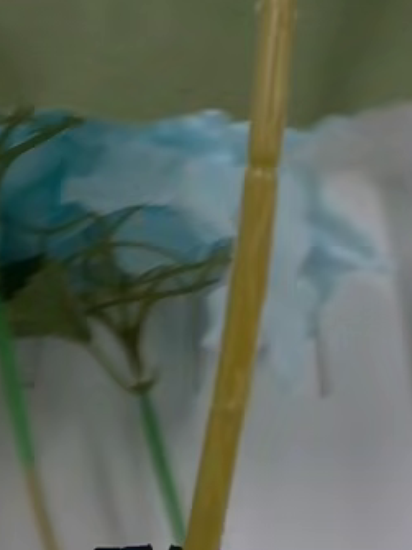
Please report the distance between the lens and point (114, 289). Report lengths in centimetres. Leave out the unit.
23.1
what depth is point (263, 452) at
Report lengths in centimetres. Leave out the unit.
23.6
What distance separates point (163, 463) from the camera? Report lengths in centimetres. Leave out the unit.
22.8
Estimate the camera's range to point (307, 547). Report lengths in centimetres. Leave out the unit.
22.1
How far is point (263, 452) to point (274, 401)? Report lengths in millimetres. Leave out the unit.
20
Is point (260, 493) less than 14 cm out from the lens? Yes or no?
No.
